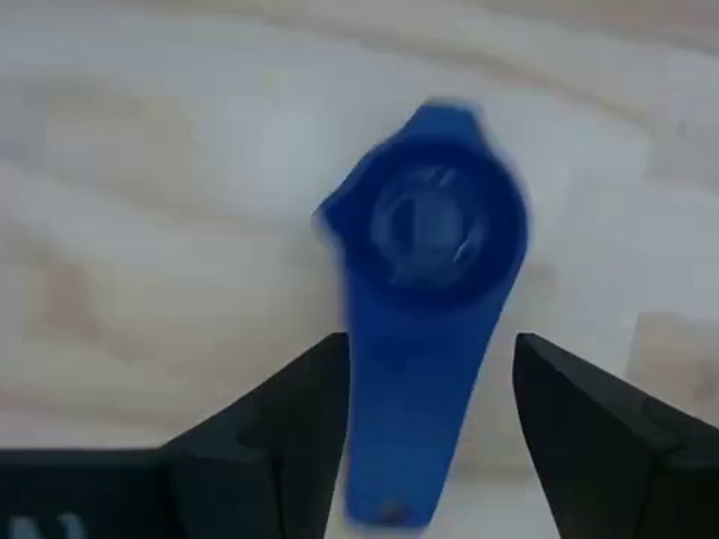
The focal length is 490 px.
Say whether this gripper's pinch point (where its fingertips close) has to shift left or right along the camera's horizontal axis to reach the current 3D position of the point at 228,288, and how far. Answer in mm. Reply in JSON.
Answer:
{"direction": "left", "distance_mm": 59}

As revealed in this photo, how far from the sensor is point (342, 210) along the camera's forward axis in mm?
134

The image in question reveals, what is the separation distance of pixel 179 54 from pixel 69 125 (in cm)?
4.1

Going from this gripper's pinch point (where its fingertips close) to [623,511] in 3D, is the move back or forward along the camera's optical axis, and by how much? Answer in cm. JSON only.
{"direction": "back", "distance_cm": 4.6}

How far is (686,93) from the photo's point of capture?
6.01 inches

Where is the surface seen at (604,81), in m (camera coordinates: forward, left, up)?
(0.152, -0.079, 0.061)

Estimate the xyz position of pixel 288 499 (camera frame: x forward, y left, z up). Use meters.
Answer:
(0.064, 0.009, -0.030)

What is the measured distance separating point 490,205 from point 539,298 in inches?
1.67

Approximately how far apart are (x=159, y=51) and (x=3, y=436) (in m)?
0.133

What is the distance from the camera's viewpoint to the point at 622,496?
0.204 feet

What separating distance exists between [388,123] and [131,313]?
0.103 meters

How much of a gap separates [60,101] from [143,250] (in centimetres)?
5.3

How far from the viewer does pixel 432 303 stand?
0.444ft

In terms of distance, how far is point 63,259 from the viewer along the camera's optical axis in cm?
16.0

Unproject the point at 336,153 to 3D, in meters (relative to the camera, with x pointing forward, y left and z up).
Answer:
(0.158, 0.007, 0.037)

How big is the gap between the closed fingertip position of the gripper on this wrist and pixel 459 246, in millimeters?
38

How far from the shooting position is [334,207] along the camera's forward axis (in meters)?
0.133

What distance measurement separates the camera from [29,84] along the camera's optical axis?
15.8 cm

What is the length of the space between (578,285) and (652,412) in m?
0.095

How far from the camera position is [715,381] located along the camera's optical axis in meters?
0.157

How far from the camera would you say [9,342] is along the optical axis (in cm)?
16.0

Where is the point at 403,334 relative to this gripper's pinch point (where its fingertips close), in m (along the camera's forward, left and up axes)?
(0.030, 0.005, 0.001)
